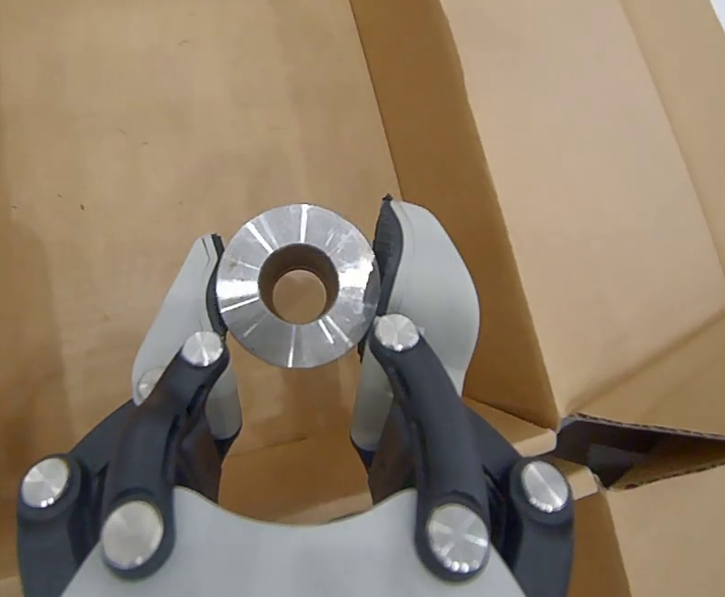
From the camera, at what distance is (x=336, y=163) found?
211 mm

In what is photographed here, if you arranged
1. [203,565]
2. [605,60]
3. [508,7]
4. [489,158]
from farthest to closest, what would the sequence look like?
1. [605,60]
2. [508,7]
3. [489,158]
4. [203,565]

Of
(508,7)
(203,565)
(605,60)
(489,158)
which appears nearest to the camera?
(203,565)

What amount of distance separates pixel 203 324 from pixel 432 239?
0.190ft

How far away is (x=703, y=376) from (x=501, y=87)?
0.451 feet

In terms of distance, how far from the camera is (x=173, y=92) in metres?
0.194

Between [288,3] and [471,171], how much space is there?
143 mm

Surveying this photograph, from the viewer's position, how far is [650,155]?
24.5 cm

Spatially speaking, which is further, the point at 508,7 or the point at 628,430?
the point at 508,7

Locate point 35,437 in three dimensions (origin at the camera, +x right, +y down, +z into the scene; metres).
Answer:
(-0.137, 0.059, 0.175)

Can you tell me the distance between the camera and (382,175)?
21.6cm

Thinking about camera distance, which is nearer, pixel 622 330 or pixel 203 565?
pixel 203 565

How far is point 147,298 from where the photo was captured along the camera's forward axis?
0.188 m

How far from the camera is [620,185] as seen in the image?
0.688 feet

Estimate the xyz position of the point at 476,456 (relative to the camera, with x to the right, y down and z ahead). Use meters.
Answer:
(0.018, 0.026, 0.076)

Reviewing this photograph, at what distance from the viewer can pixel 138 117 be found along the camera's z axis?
19.0cm

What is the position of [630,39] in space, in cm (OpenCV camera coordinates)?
(17.6, -16.8, 27.1)

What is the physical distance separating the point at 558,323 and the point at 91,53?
0.241 meters

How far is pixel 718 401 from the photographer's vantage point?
15.7 cm

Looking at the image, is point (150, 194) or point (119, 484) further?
point (150, 194)

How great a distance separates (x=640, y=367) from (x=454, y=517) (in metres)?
0.163

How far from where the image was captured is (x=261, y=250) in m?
0.105

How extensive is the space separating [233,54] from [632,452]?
24.1 cm
